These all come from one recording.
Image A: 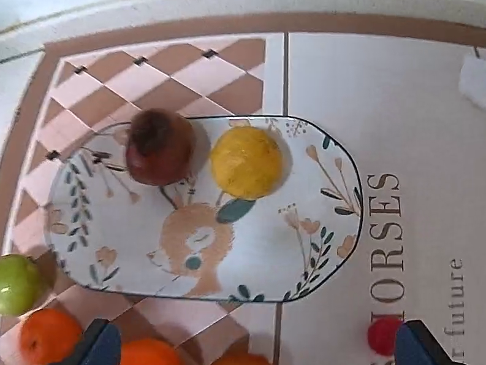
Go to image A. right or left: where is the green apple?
left
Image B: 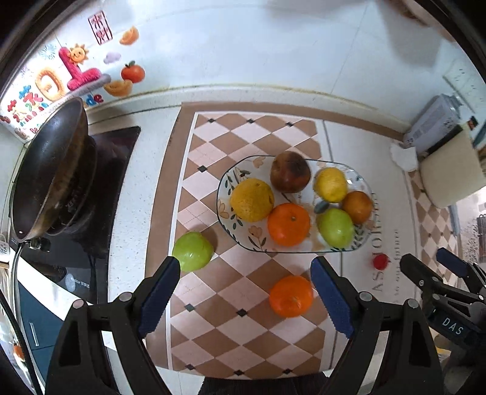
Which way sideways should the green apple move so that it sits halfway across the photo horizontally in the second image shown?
left
